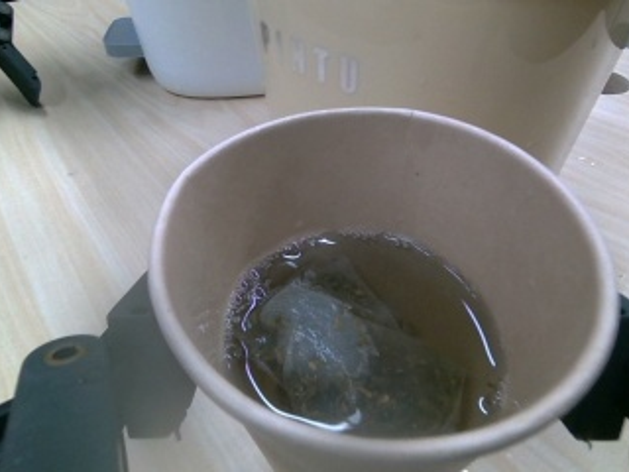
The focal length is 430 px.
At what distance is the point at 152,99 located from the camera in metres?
0.327

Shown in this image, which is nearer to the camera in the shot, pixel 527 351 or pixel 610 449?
pixel 527 351

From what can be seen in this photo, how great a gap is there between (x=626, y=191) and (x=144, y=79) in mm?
352

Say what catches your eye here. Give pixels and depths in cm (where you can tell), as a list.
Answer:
- soaked tea bag [333,345]
- cup [372,185]: 11.4 cm

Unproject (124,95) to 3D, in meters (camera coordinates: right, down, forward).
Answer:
(-0.148, -0.110, 0.331)

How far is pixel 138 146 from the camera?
0.919 feet

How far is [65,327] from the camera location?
18.1cm

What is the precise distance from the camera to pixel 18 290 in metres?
0.196

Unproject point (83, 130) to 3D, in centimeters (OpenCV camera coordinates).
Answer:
(-16.1, -7.3, 29.6)

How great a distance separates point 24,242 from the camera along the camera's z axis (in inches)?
8.57

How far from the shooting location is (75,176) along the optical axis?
0.258 meters

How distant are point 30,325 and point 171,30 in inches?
8.18

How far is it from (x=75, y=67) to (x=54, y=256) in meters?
0.236

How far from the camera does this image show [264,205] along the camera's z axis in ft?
0.348

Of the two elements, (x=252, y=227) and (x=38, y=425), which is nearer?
(x=38, y=425)

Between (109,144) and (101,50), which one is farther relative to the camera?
(101,50)

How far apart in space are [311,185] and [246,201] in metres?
0.020

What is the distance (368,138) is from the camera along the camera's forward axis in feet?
0.374
